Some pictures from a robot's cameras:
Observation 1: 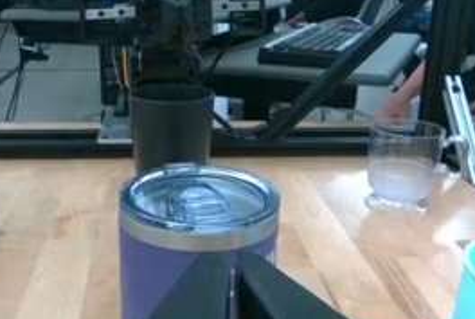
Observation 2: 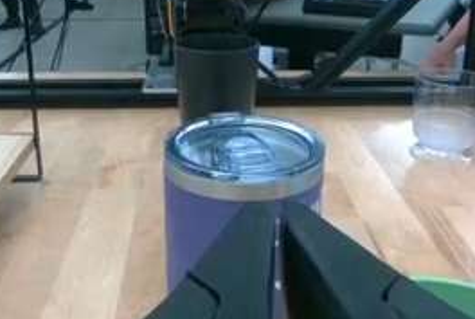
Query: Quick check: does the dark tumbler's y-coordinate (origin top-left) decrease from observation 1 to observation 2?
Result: yes
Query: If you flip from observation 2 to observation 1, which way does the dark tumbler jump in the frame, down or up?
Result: down
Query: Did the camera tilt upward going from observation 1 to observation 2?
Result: no
